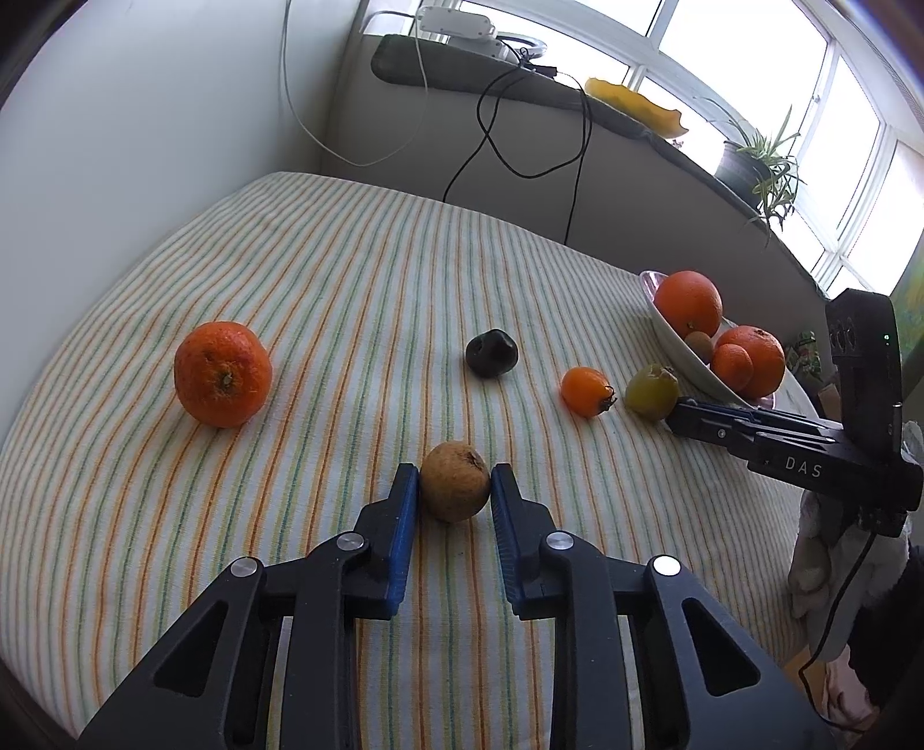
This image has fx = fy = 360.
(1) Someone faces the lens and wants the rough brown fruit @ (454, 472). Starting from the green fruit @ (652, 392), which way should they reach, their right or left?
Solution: right
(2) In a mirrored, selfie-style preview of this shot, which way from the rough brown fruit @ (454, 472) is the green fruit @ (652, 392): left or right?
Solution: left
